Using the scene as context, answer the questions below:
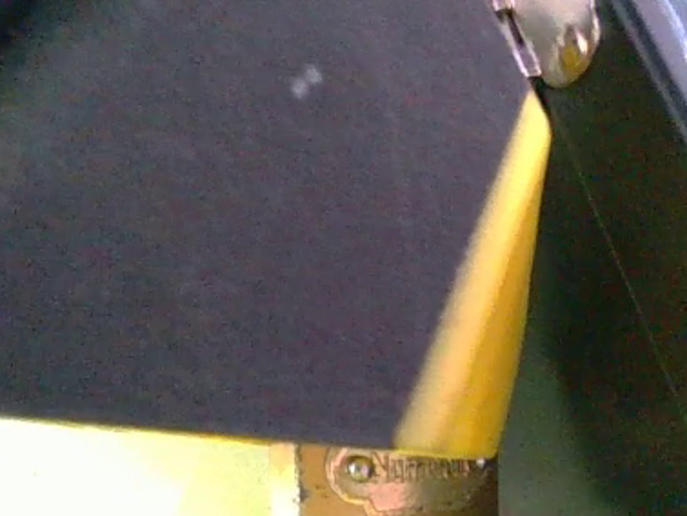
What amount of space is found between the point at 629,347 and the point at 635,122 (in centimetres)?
2.5

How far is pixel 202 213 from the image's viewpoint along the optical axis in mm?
42

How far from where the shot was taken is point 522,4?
0.089 meters

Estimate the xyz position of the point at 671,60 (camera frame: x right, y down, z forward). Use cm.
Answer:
(3.4, -2.1, 7.4)

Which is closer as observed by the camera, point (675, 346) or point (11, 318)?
point (11, 318)

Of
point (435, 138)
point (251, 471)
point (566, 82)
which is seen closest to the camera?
point (435, 138)

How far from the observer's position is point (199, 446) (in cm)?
12.4

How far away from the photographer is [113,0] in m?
0.041

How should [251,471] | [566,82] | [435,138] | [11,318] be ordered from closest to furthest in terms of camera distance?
[11,318] → [435,138] → [566,82] → [251,471]

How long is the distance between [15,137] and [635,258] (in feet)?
0.212

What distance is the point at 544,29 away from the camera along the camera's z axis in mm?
87

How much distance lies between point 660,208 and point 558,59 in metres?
0.023

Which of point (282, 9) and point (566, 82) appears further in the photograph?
point (566, 82)

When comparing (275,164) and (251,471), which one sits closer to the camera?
(275,164)

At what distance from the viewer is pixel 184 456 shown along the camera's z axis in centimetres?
12.2

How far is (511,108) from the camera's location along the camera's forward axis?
2.44 inches

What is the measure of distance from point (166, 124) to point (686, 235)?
0.054m

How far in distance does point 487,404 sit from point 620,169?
0.035m

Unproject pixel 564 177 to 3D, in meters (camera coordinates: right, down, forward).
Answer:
(0.027, -0.010, 0.088)

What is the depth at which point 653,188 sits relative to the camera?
0.245 feet

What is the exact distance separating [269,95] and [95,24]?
0.035 feet

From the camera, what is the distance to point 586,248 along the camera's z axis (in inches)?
3.36

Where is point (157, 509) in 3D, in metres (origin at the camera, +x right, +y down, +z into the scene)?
(-0.031, 0.042, 0.117)
